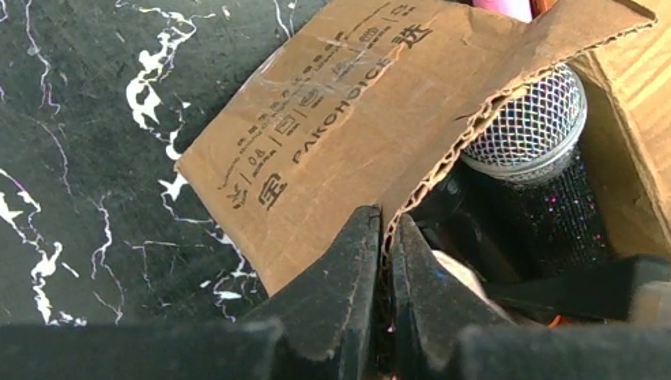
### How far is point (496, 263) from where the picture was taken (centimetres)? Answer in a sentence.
Seen from the camera, point (496, 263) lies at a depth of 29.1 centimetres.

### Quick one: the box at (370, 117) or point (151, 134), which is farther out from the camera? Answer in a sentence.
For point (151, 134) versus the box at (370, 117), the deeper object is point (151, 134).

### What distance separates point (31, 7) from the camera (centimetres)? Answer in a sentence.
Relative to the camera, point (31, 7) sits at a depth of 30.9 centimetres.

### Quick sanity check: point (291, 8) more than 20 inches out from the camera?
no

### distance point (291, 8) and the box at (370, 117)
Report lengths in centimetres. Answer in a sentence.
The distance from point (291, 8) to the box at (370, 117) is 19.2 centimetres.

